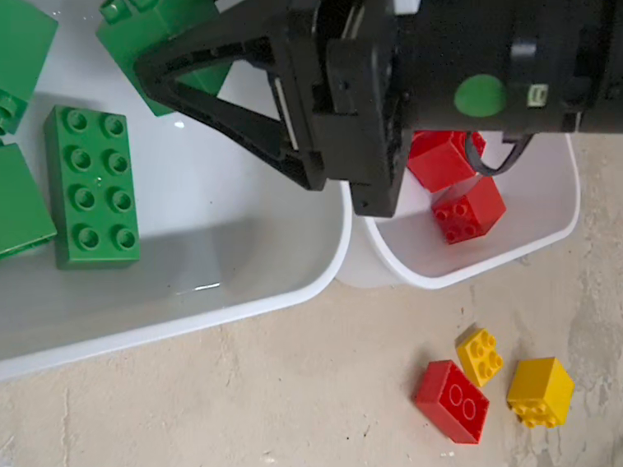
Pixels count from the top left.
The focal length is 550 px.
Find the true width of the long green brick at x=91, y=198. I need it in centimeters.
3.4 centimeters

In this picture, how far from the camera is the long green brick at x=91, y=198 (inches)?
9.3 inches

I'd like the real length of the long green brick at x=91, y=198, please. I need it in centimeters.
6.5 centimeters

